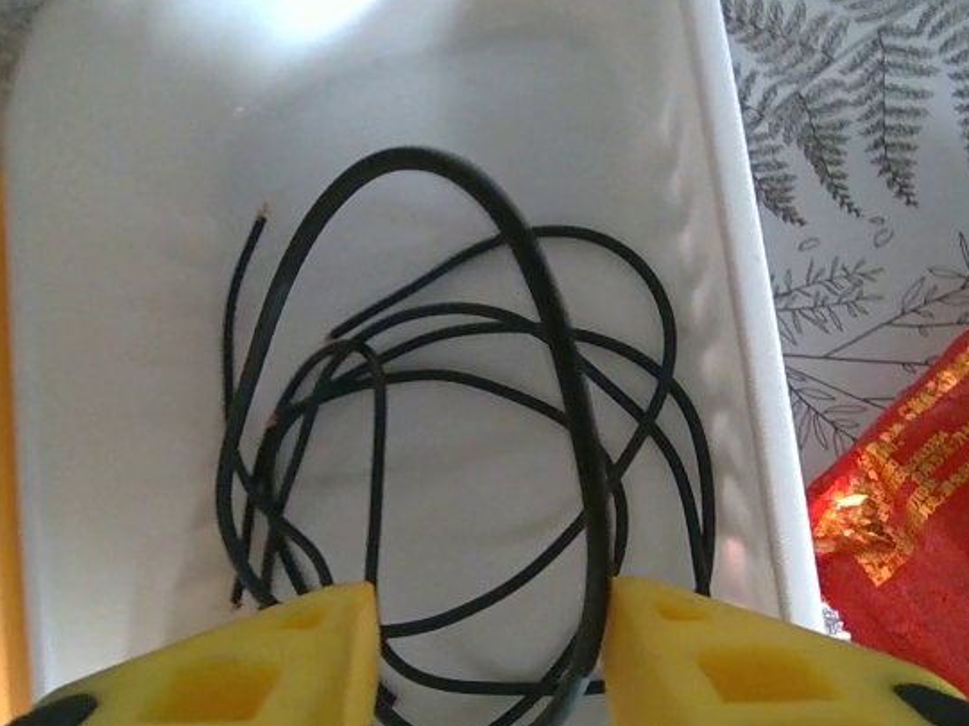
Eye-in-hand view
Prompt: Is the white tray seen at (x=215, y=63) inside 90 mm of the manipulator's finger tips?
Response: nope

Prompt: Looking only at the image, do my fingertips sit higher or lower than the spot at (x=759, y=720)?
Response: higher

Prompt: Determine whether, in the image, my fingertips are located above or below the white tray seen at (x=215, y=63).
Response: below

